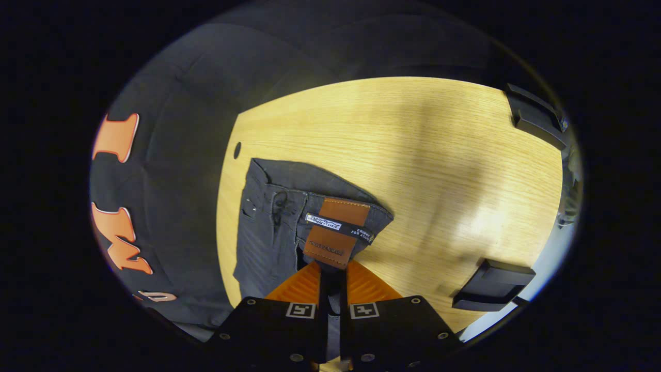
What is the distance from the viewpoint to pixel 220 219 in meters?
0.513

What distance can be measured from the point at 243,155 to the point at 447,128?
45.3 cm

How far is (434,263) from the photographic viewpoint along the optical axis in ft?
0.413

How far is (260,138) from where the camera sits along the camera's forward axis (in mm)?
347

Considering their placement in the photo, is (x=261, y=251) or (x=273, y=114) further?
(x=273, y=114)

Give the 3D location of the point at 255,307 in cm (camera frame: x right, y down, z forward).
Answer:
(-4.3, 7.6, 6.5)

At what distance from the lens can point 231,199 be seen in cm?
42.7

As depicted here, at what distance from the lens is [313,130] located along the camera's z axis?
9.44 inches

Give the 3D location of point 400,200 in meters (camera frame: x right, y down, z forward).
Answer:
(0.070, 0.012, 0.157)

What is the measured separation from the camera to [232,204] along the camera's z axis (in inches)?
16.43

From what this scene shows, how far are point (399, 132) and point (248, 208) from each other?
0.323 meters

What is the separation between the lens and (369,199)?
0.170 meters

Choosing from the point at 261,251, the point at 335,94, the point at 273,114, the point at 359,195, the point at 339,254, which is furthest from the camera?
the point at 273,114

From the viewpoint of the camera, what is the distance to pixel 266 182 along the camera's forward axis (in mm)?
271

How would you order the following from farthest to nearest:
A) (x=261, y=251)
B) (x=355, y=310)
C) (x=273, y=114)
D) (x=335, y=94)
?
1. (x=273, y=114)
2. (x=261, y=251)
3. (x=335, y=94)
4. (x=355, y=310)

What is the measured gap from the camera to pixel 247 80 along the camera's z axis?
0.459m

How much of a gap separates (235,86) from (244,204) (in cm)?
53.6

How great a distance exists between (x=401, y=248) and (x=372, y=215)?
0.057 meters

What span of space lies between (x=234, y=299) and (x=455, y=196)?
943 mm

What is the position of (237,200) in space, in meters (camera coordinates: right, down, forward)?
(-0.252, 0.030, 0.394)

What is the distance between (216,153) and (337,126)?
528 mm

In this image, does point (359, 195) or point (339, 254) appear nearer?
point (339, 254)
